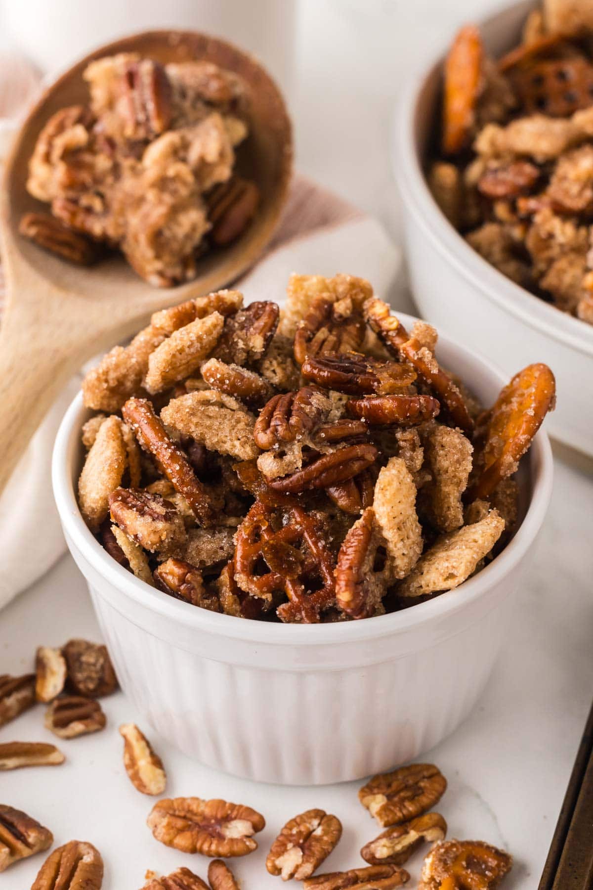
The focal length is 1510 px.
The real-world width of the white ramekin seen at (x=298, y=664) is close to 0.101 m.
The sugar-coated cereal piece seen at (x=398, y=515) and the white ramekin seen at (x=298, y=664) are 0.037 m apart.
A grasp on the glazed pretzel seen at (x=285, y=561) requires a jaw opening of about 0.027 m.
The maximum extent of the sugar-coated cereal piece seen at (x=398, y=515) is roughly 0.024 m.
